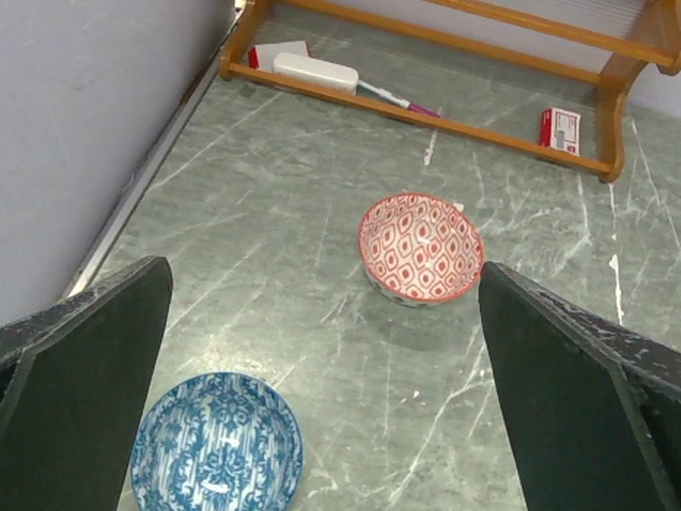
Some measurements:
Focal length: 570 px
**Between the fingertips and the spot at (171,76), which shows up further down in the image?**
The fingertips.

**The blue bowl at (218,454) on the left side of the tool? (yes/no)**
Yes.

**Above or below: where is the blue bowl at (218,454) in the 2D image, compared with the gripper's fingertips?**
Below.

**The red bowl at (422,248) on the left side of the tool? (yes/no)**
No.

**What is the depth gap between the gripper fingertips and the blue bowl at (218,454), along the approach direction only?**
52 mm.

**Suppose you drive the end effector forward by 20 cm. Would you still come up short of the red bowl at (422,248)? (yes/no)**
Yes.

